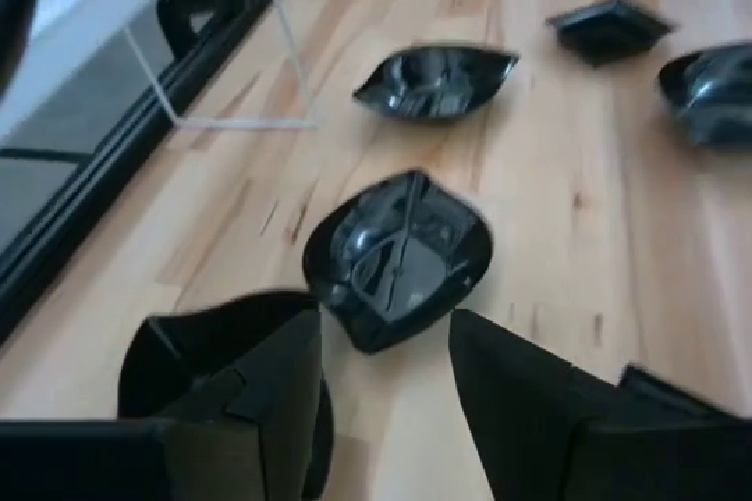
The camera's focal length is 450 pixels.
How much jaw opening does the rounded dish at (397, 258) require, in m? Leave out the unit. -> 0.083
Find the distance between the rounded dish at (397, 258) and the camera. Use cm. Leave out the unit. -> 21.3
